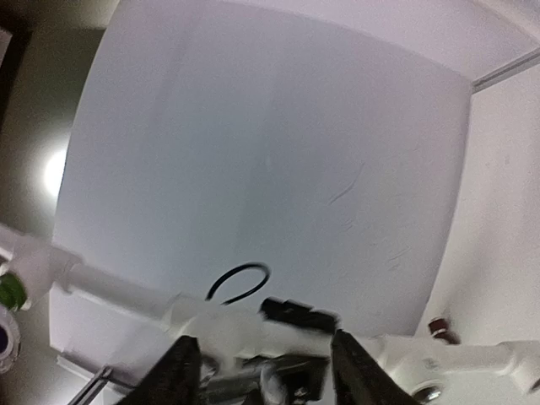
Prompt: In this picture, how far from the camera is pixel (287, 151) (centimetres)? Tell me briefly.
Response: Looks like 61.8 centimetres.

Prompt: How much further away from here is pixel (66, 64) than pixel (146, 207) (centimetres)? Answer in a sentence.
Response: It's 32.1 centimetres farther away.

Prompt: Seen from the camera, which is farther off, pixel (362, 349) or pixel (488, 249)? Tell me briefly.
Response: Looks like pixel (488, 249).

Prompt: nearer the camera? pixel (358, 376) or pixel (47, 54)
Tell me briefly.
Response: Closer: pixel (358, 376)

